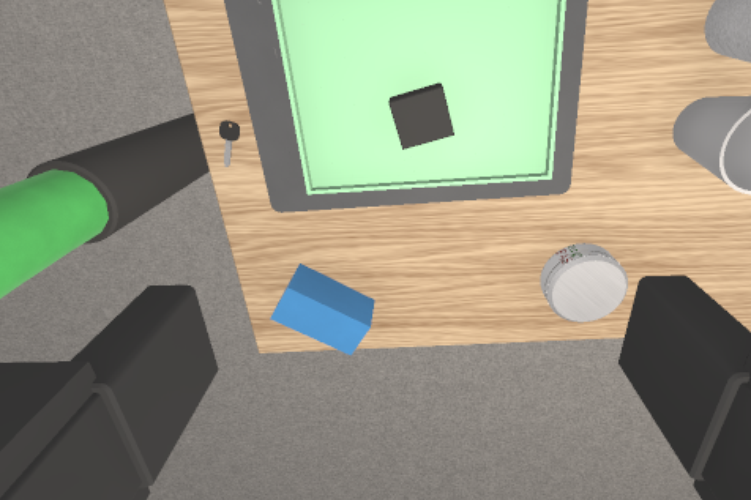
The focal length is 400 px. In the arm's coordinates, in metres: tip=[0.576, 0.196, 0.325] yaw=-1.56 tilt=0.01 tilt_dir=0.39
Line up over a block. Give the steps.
Block: pixel (422, 115)
Where the gripper would land: (413, 113)
Offset right in the image ≈ 0.007 m
Offset up in the image ≈ -0.002 m
Image right, in the arm's axes = (cos(yaw), sin(yaw)) = (cos(-1.56), sin(-1.56)) = (0.011, -1.000)
Image up, in the arm's axes = (-sin(yaw), cos(yaw)) = (1.000, 0.011)
Move = offset right × image right + offset up × image up = 0.007 × (0.011, -1.000) + (-0.002) × (1.000, 0.011) = (-0.002, -0.007) m
Target = tip + move = (0.576, 0.196) + (-0.002, -0.007) = (0.574, 0.189) m
Length of the move = √((-0.002)² + (-0.007)²) = 0.007 m
Lined up before the move (within 0.02 m)? 0.007 < 0.02, so yes
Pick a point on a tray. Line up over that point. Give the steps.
Tray: pixel (417, 44)
Where the gripper would land: (413, 113)
Offset right in the image ≈ 0.005 m
Offset up in the image ≈ 0.054 m
Image right, in the arm's axes = (cos(yaw), sin(yaw)) = (cos(-1.56), sin(-1.56)) = (0.011, -1.000)
Image up, in the arm's axes = (-sin(yaw), cos(yaw)) = (1.000, 0.011)
Move = offset right × image right + offset up × image up = 0.005 × (0.011, -1.000) + 0.054 × (1.000, 0.011) = (0.054, -0.004) m
Target = tip + move = (0.576, 0.196) + (0.054, -0.004) = (0.630, 0.192) m
Length of the move = √(0.054² + (-0.004)²) = 0.054 m
Lined up before the move (within 0.02 m)? 0.054 ≥ 0.02, so no
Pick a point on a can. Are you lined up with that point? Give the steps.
Can: pixel (582, 283)
Where the gripper would land: (413, 113)
Offset right in the image ≈ 0.173 m
Offset up in the image ≈ -0.179 m
Image right, in the arm's axes = (cos(yaw), sin(yaw)) = (cos(-1.56), sin(-1.56)) = (0.011, -1.000)
Image up, in the arm's axes = (-sin(yaw), cos(yaw)) = (1.000, 0.011)
Move = offset right × image right + offset up × image up = 0.173 × (0.011, -1.000) + (-0.179) × (1.000, 0.011) = (-0.177, -0.175) m
Target = tip + move = (0.576, 0.196) + (-0.177, -0.175) = (0.399, 0.021) m
Length of the move = √((-0.177)² + (-0.175)²) = 0.249 m
Lined up (within 0.02 m)? 0.249 ≥ 0.02, so no
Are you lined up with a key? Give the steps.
Key: pixel (229, 138)
Where the gripper would land: (413, 113)
Offset right in the image ≈ -0.180 m
Offset up in the image ≈ -0.024 m
Image right, in the arm's axes = (cos(yaw), sin(yaw)) = (cos(-1.56), sin(-1.56)) = (0.011, -1.000)
Image up, in the arm's axes = (-sin(yaw), cos(yaw)) = (1.000, 0.011)
Move = offset right × image right + offset up × image up = -0.180 × (0.011, -1.000) + (-0.024) × (1.000, 0.011) = (-0.026, 0.180) m
Target = tip + move = (0.576, 0.196) + (-0.026, 0.180) = (0.550, 0.376) m
Length of the move = √((-0.026)² + 0.180²) = 0.182 m
Lined up (within 0.02 m)? 0.182 ≥ 0.02, so no
